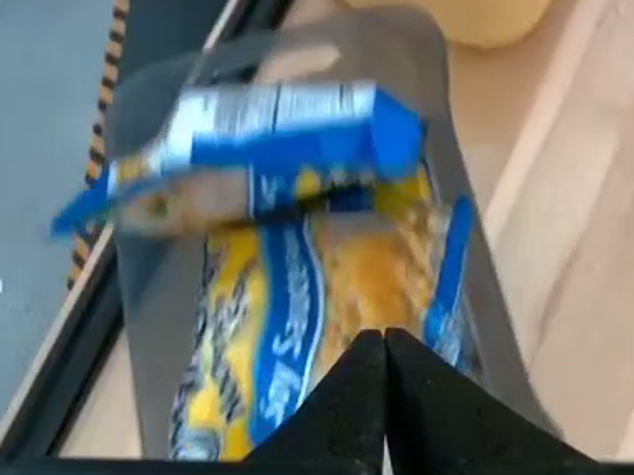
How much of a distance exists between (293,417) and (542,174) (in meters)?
0.240

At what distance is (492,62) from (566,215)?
0.307ft

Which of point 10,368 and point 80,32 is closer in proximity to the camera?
point 10,368

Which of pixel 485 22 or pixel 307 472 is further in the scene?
pixel 485 22

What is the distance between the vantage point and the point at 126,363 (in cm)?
27.8

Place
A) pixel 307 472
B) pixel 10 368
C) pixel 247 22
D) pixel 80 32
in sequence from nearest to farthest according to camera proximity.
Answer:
pixel 307 472 → pixel 247 22 → pixel 10 368 → pixel 80 32

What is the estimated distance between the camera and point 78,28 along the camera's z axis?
1339 millimetres

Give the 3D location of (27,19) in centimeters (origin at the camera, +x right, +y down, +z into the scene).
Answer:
(-72.7, -54.8, 137.2)

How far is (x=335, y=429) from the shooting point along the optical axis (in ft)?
0.210

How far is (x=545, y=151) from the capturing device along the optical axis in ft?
0.894

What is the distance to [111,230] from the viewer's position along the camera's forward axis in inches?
11.08

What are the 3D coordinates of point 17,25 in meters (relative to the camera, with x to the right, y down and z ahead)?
(-0.751, -0.531, 1.371)

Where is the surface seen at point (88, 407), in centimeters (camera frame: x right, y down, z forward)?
(-11.7, 8.8, 27.4)

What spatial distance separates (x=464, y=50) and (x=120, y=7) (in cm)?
126.9

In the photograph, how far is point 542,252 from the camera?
0.259 metres

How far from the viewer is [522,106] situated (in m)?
0.281

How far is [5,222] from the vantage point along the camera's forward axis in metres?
1.229

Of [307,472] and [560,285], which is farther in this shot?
[560,285]

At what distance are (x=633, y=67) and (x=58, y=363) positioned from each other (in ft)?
1.084

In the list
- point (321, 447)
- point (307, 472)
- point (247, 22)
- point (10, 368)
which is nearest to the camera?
point (307, 472)

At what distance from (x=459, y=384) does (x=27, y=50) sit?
1.543 m

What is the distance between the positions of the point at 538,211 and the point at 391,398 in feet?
0.685

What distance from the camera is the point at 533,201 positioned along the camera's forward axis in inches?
10.50
